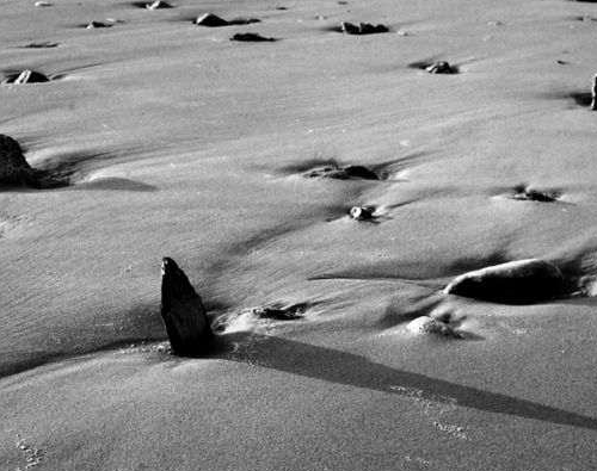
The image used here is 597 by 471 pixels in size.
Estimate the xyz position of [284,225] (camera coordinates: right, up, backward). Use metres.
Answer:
(-0.03, 0.02, -2.72)

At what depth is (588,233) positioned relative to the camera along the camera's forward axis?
2.72 m

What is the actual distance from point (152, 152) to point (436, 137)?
2.55 ft

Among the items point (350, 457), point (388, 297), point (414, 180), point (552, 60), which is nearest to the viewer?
point (350, 457)

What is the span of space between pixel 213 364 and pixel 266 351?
11 cm

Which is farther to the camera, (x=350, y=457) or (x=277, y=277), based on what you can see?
(x=277, y=277)

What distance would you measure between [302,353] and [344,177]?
98cm

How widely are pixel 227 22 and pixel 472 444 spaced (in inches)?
137

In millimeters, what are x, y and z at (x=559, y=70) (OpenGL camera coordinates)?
(884, 560, -4200)

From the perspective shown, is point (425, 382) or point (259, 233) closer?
point (425, 382)

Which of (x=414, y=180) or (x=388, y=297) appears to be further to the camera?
(x=414, y=180)

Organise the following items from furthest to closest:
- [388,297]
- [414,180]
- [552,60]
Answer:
[552,60] > [414,180] > [388,297]

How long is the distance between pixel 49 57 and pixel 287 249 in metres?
2.08

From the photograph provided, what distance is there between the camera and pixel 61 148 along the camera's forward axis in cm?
330

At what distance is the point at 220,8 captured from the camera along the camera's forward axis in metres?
5.40

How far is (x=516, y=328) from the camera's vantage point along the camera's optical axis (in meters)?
2.25

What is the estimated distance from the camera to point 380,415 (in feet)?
6.32

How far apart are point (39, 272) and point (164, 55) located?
2.11 m

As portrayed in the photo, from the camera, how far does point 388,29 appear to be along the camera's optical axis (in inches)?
195

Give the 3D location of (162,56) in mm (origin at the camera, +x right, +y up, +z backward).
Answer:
(-488, 644, -4406)

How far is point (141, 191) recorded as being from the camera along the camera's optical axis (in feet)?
9.66

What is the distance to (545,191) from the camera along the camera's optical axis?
9.74 ft

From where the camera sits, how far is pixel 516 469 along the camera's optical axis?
1799 mm
